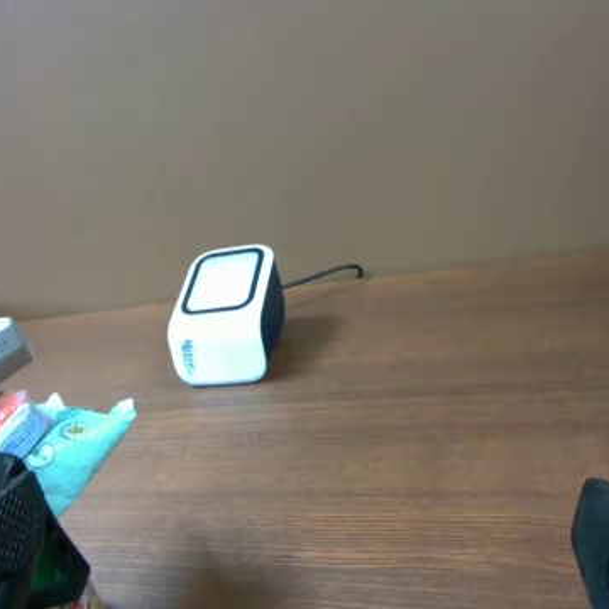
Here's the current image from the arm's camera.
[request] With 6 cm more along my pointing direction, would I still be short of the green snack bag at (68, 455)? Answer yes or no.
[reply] yes
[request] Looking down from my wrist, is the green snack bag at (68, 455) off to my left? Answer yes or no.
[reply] yes
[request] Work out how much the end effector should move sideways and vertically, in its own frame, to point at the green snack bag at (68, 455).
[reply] 11.5 cm to the left and 10.2 cm down
